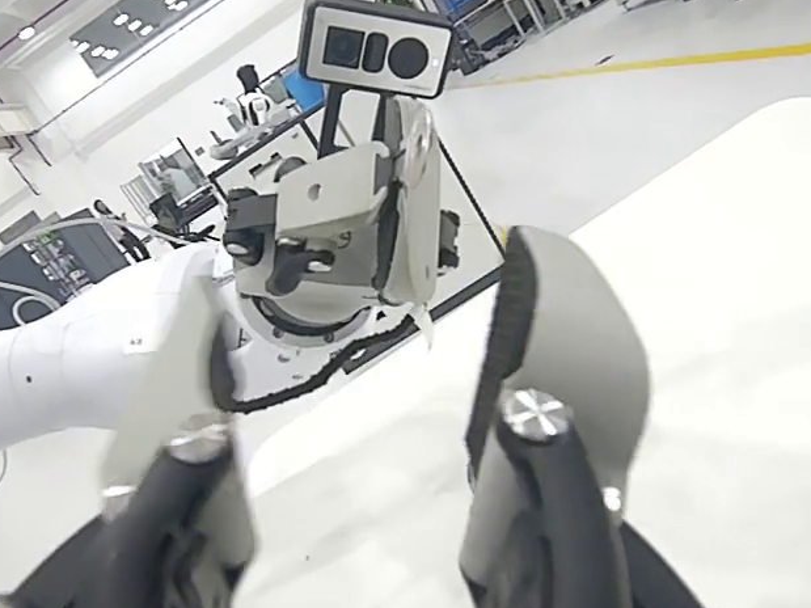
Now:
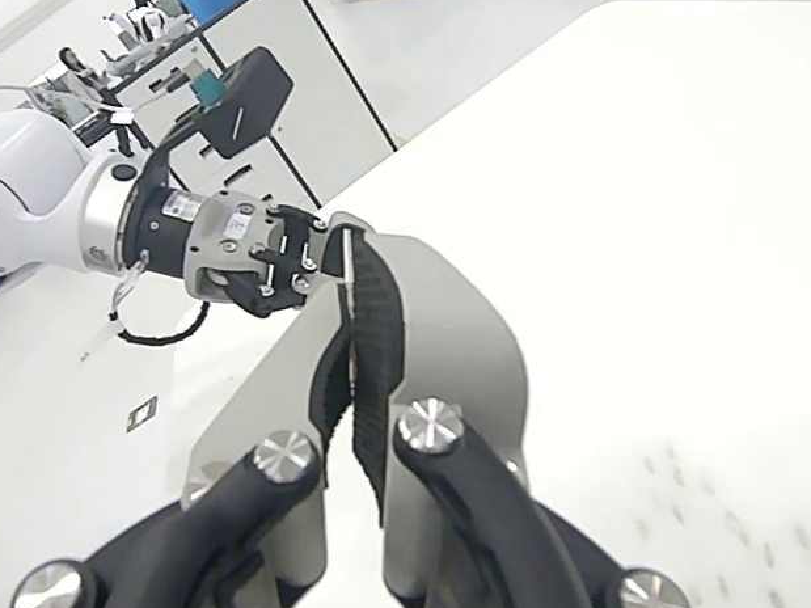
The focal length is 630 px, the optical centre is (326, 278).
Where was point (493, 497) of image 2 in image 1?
on the gripper
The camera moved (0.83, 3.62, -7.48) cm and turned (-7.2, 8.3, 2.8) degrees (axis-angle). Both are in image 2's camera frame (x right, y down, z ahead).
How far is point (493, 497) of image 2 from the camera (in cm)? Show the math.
Match in image 1: it moves with the camera, so can't triangulate
Depth ≈ 7.7 cm
